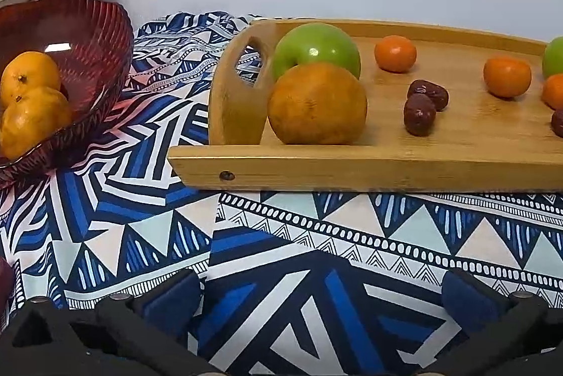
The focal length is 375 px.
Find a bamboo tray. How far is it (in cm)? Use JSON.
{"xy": [426, 172], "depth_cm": 18.3}
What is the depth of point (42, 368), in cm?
5.1
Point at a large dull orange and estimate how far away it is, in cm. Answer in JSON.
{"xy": [318, 105], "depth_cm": 17.1}
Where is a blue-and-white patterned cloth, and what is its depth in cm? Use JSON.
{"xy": [305, 248], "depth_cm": 17.0}
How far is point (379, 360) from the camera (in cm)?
13.0
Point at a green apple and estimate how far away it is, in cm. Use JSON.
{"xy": [318, 49], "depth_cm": 21.2}
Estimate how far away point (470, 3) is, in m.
0.51
